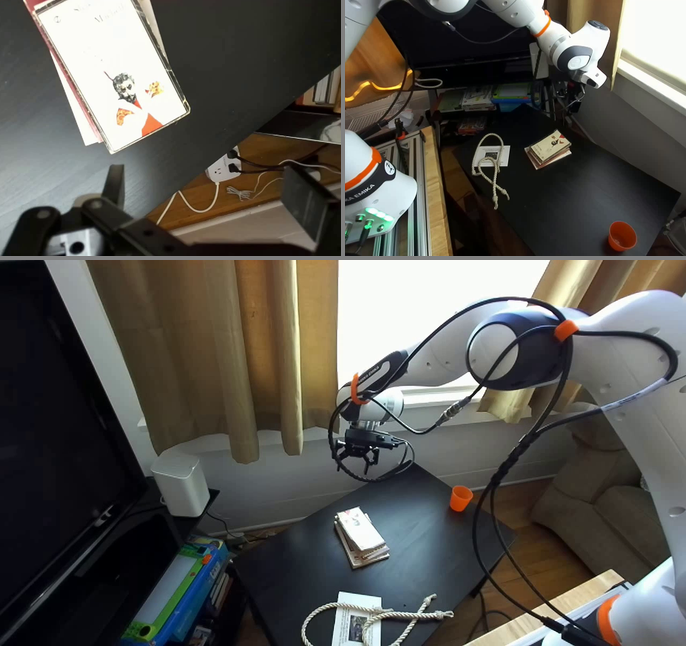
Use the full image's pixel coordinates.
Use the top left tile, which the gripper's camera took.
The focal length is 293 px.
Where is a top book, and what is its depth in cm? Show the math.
Location: (97, 76)
Opposite edges: (65, 78), (155, 35)
Size in pixels = √((155 - 65)² + (78 - 35)²) = 100 px
True size ≈ 12.4 cm
Distance = focal length × true size / size in pixels = 293 × 12.4 / 100 = 36.3 cm
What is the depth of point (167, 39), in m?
0.377
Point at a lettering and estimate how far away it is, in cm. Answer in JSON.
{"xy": [110, 14], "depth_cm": 35.5}
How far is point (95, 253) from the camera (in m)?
0.117
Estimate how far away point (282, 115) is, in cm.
82.1
